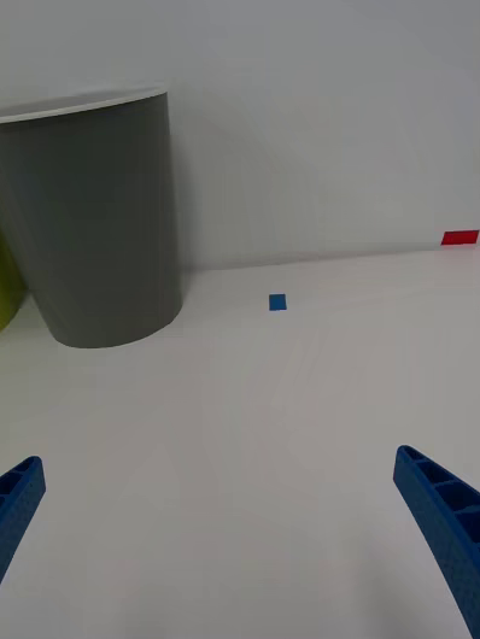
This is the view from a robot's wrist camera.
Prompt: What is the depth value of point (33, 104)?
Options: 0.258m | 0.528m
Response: 0.528m

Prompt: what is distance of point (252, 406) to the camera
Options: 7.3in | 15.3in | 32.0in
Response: 15.3in

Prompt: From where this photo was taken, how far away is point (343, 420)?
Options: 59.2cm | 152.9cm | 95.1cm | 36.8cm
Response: 36.8cm

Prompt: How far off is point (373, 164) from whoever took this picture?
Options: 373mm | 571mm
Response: 571mm

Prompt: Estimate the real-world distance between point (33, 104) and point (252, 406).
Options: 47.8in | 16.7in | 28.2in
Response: 16.7in

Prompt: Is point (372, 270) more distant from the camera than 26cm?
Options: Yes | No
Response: Yes

